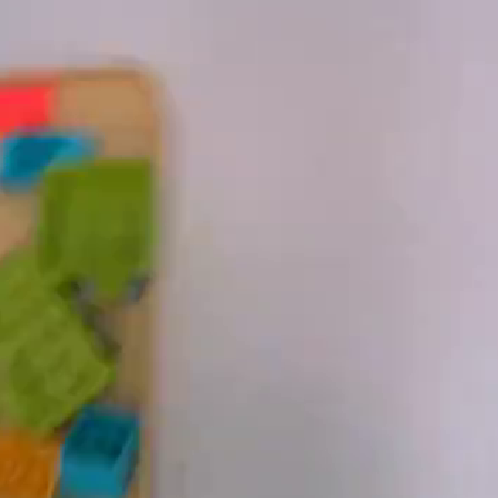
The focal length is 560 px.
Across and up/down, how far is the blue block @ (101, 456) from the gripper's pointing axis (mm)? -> It's 73 millimetres left and 169 millimetres down.
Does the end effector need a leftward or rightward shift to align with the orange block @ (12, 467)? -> Left, that's it.
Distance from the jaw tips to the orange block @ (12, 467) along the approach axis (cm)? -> Approximately 11.3 centimetres.
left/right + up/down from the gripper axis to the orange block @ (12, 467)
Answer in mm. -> You'd move 118 millimetres left and 175 millimetres down.
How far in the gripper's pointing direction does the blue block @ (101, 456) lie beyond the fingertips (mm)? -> About 115 millimetres.
